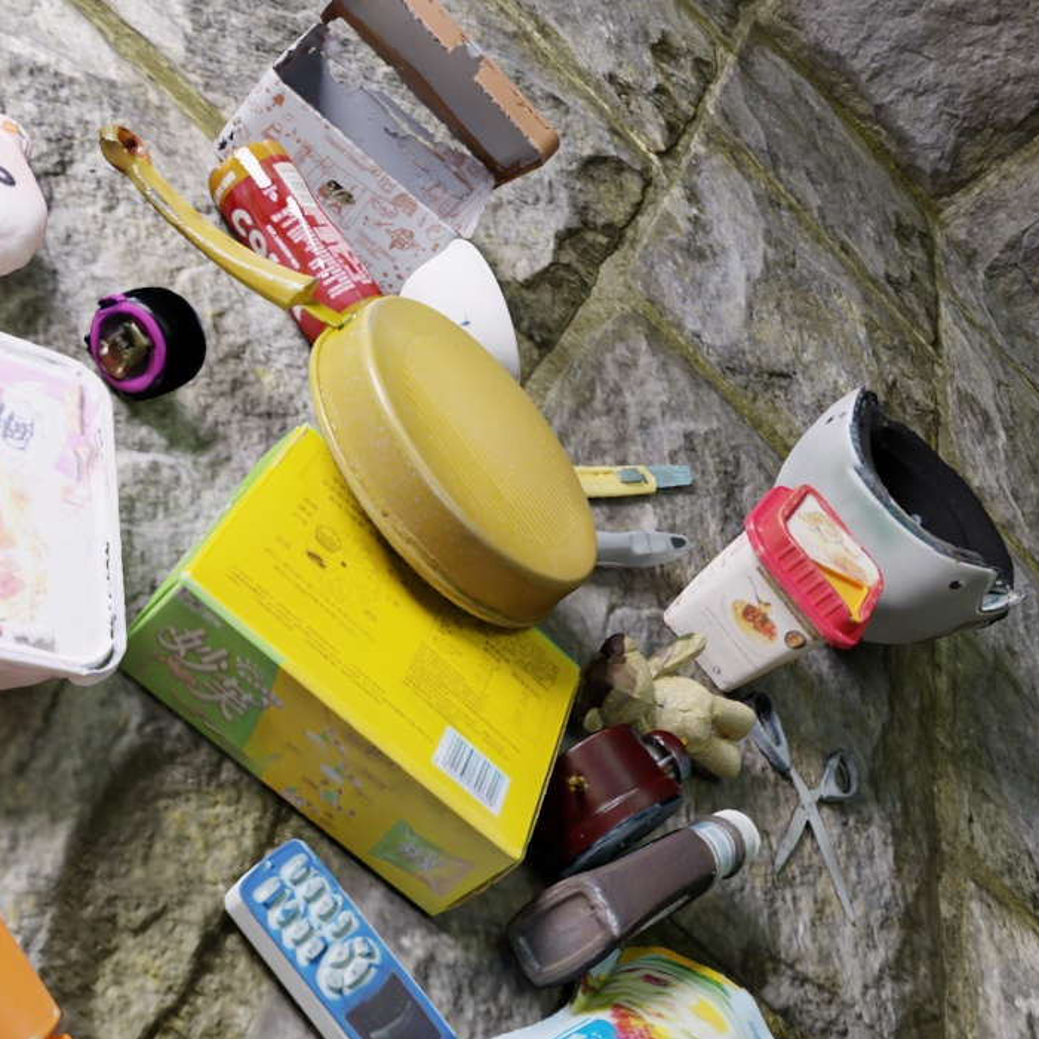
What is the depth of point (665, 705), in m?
0.845
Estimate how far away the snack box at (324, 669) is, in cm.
68.8
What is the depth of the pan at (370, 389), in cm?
74.3
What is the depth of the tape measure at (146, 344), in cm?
71.6
